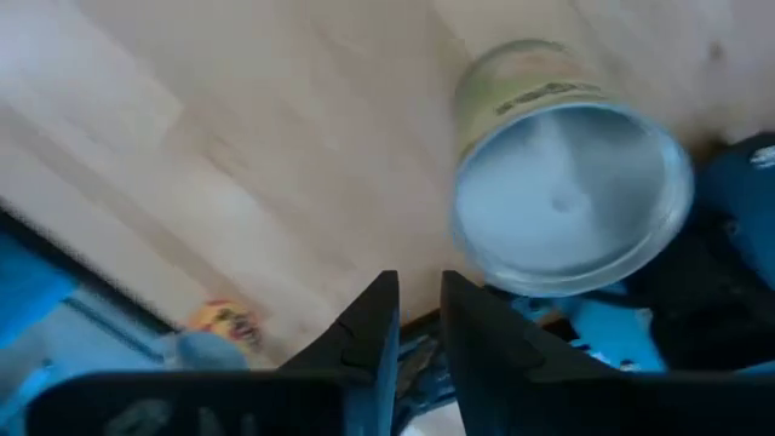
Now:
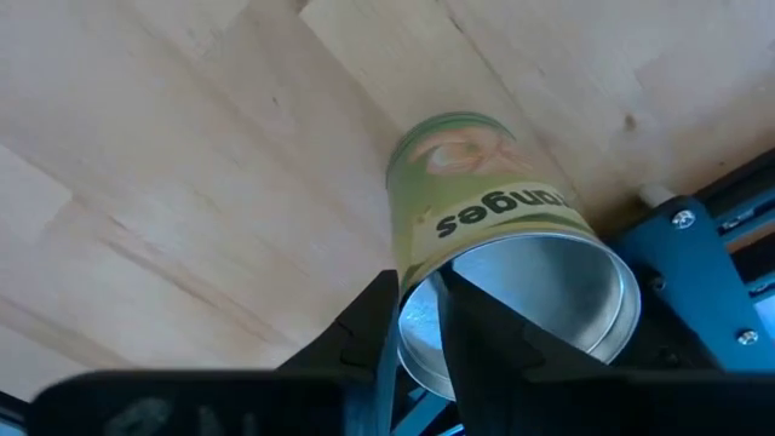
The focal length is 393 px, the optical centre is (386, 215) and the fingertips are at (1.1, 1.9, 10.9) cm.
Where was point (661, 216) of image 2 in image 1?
[736, 152]
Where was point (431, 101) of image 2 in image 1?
[506, 27]
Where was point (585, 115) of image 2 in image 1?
[665, 44]
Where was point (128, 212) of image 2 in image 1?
[226, 128]
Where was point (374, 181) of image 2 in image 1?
[442, 109]
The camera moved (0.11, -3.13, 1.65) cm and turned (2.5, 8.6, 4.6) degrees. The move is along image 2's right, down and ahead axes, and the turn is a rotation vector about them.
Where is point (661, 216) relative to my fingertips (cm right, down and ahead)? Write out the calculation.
In image 1: (736, 152)
Lens distortion: small
Corrected for the turn = (736, 152) rotated by (-2.5, -8.6, -4.6) degrees = (636, 153)
Shift in y = 153 - 216 = -63 px
Pixels from centre = 153 - 215 = -62 px
Depth = (focal length * move down - pixels from centre * move ahead) / shift = (393 * (-3.13) - (-62) * 1.65) / (-63) = (-1230.09 - (-102.3)) / (-63) = -1127.79 / (-63) = 17.9 cm
Right of the camera ~ 12.7 cm
Down from the camera ~ 0.1 cm
From the fingertips = (right, down, depth) - fingertips = (12.7, 0.1, 17.9) - (1.1, 1.9, 10.9) = (11.6, -1.8, 7.0) cm
Between the fingers? no
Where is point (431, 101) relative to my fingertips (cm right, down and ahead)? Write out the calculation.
In image 1: (506, 27)
Lens distortion: small
Corrected for the turn = (506, 27) rotated by (-2.5, -8.6, -4.6) degrees = (428, 47)
Shift in y = 47 - 101 = -54 px
Pixels from centre = 47 - 215 = -168 px
Depth = (focal length * move down - pixels from centre * move ahead) / shift = (393 * (-3.13) - (-168) * 1.65) / (-54) = (-1230.09 - (-277.2)) / (-54) = -952.89 / (-54) = 17.6 cm
Right of the camera = (x - centre x) * depth / focal length = (431 - 386) * 17.6 / 393 = 2.0 cm
Down from the camera = (y - centre y) * depth / focal length = (101 - 215) * 17.6 / 393 = -5.1 cm
From the fingertips = (right, down, depth) - fingertips = (2.0, -5.1, 17.6) - (1.1, 1.9, 10.9) = (0.9, -7.0, 6.7) cm
Between the fingers? no
